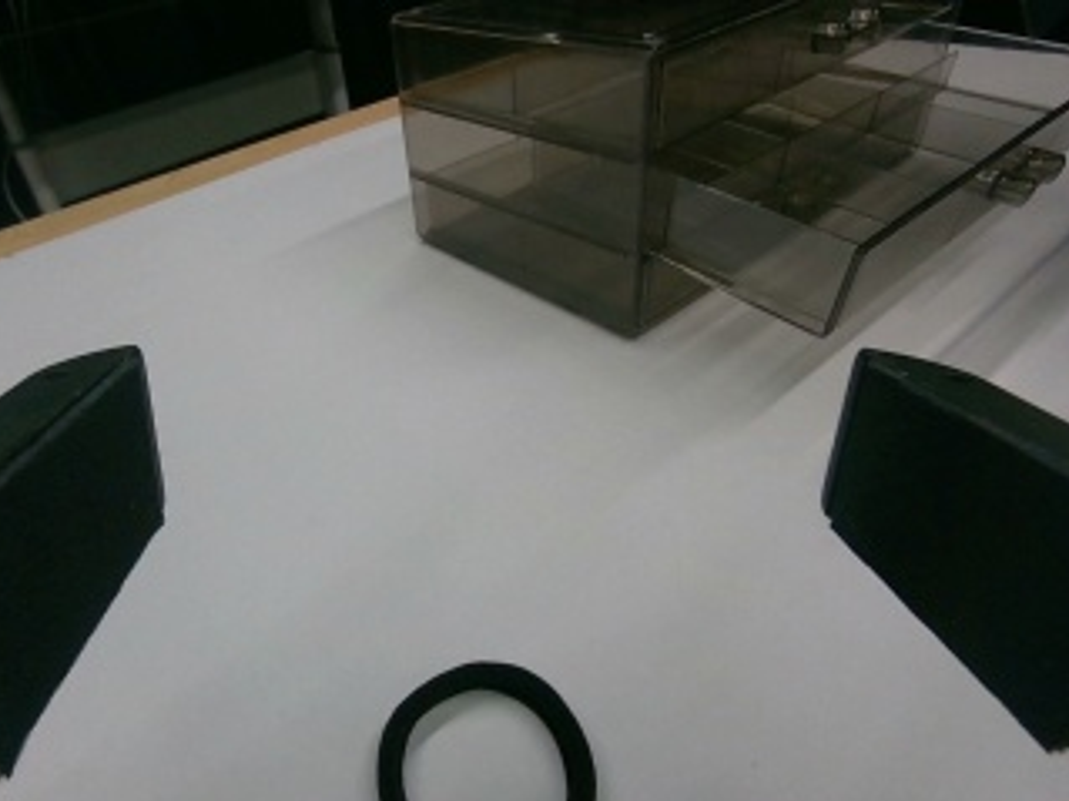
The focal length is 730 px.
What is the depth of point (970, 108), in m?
0.350
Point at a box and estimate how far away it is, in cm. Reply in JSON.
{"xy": [568, 169], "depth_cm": 26.4}
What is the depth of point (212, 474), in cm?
24.6
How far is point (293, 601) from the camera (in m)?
0.202
